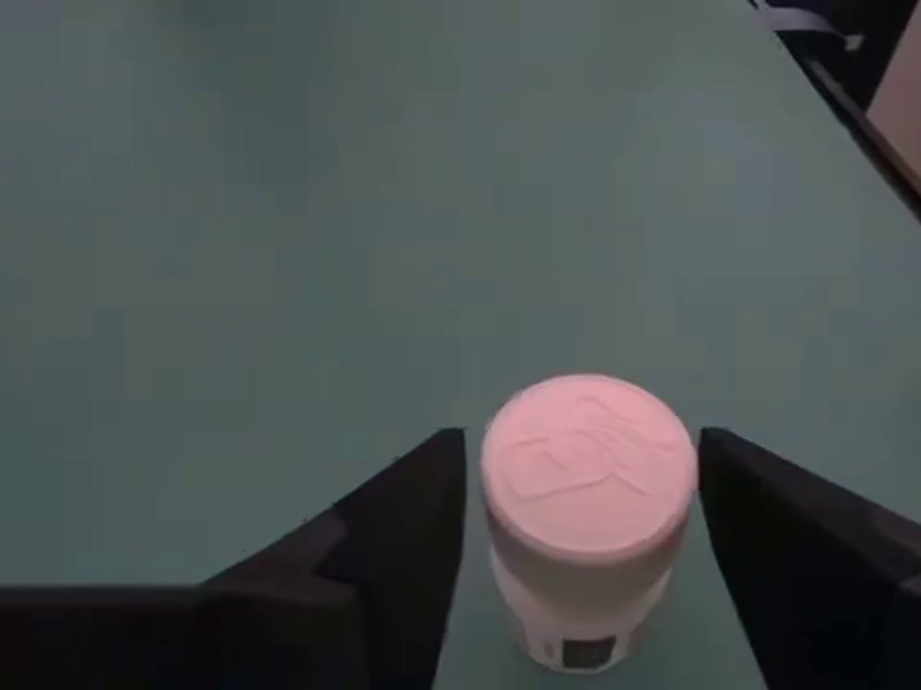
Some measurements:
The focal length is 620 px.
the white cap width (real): 0.03 metres.
